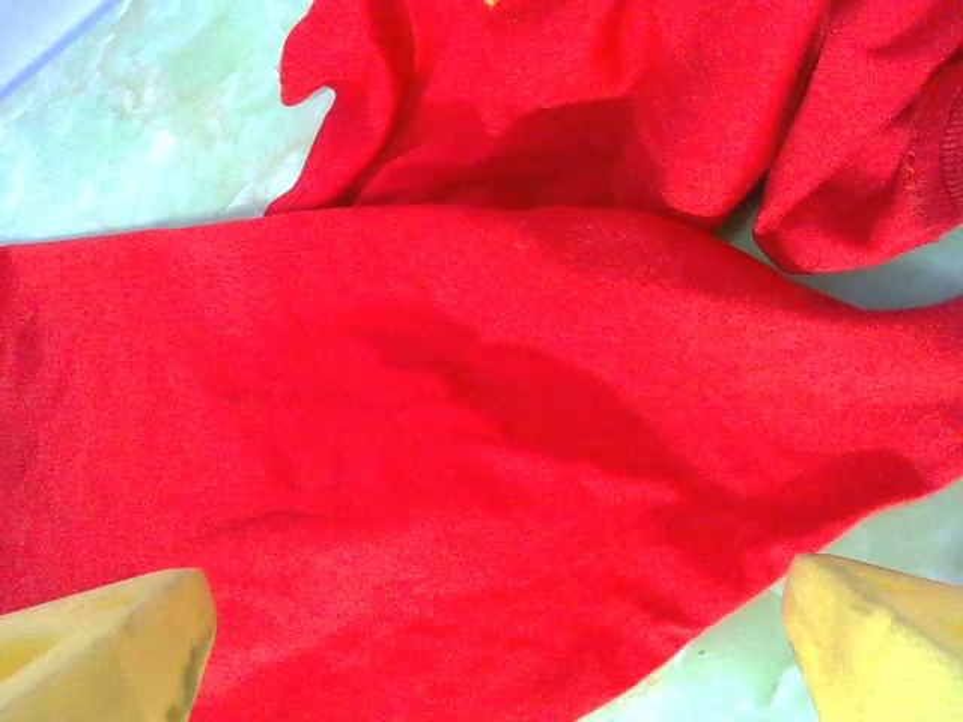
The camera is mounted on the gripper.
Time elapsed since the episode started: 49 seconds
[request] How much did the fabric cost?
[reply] Can't tell from the photo.
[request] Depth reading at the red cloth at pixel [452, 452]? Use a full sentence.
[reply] The red cloth at pixel [452, 452] has a depth from the camera of 205 mm.
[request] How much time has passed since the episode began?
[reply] 49 seconds have passed since the episode began.
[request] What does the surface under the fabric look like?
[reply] It is a pale green, marbled surface.
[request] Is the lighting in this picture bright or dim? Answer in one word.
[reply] Bright
